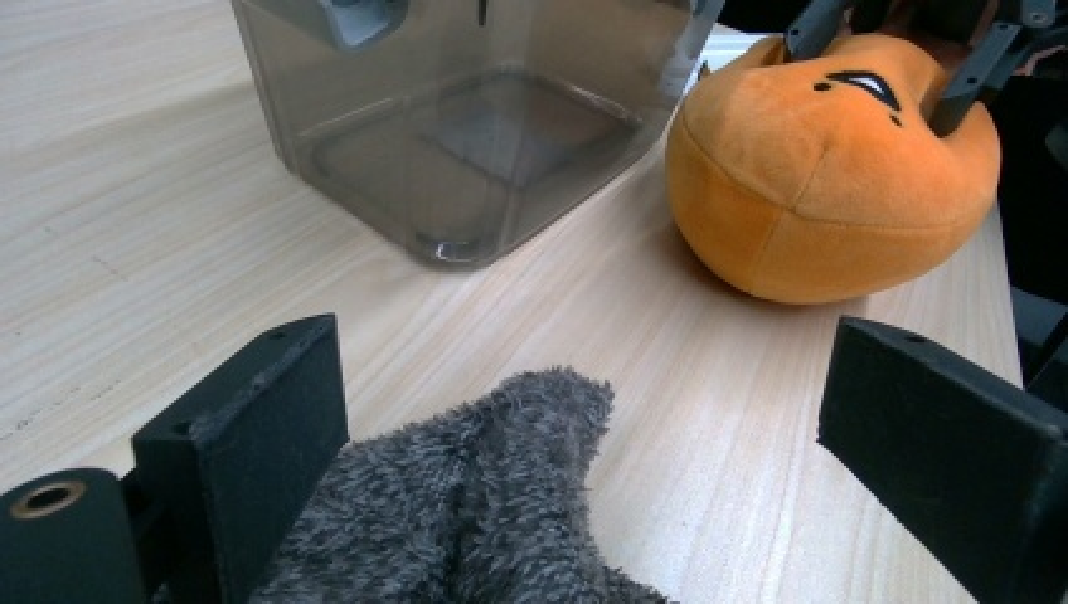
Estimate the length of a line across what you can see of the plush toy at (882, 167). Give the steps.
Actual size ≈ 12.2 cm
Edge pixels: (668, 173), (998, 164)
Size in the image = sqrt((998 - 668)^2 + (173 - 164)^2) = 330 px
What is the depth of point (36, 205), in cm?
21.5
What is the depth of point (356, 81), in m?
0.184
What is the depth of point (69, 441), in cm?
15.4
